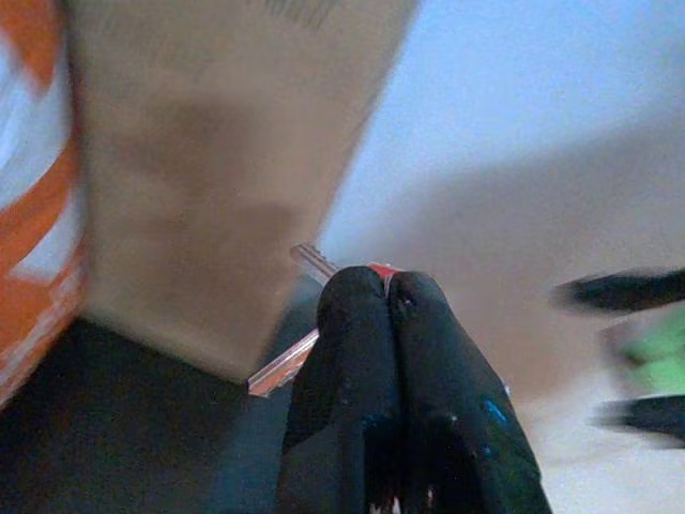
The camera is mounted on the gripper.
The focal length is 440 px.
Please report the distance between the lens and the surface at (x=119, y=163). (in centimeters) No need to be exact.
Somewhere near 27 centimeters.
Find the depth of the surface at (x=212, y=228). (in centimeters) No need to be exact.
Roughly 29 centimeters from the viewpoint.
Can you tell how far the surface at (x=222, y=77) is from the camera? (in centimeters) No need to be exact.
About 23 centimeters.
How far is the surface at (x=222, y=77) located from the surface at (x=124, y=79)? (in centimeters) No need to be exact.
About 6 centimeters.
Depth to the surface at (x=216, y=53), please. (in centimeters) No need to be exact.
22 centimeters or so.
